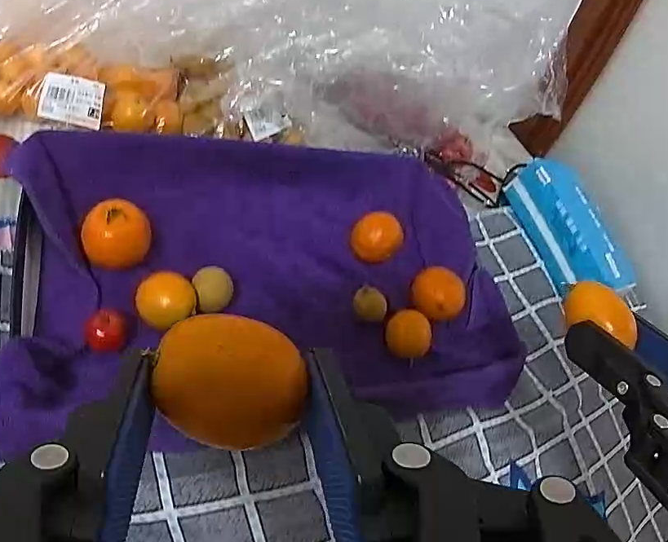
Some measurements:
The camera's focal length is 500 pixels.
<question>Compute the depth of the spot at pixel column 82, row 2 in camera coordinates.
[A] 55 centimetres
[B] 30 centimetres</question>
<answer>B</answer>
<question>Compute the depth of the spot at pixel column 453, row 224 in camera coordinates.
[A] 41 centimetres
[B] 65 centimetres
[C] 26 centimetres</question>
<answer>A</answer>
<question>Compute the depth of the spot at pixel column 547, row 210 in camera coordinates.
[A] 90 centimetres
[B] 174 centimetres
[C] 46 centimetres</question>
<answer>C</answer>
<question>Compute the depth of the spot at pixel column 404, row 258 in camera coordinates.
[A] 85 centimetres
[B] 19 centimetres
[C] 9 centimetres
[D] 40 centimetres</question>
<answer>D</answer>
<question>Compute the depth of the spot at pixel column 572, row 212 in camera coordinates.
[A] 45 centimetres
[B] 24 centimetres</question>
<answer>A</answer>
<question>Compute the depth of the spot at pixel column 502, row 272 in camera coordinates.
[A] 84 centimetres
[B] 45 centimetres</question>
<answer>B</answer>
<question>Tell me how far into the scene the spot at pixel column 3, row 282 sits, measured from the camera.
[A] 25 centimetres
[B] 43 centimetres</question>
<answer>A</answer>
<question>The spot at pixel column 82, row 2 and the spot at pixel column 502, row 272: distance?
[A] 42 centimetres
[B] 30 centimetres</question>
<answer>A</answer>
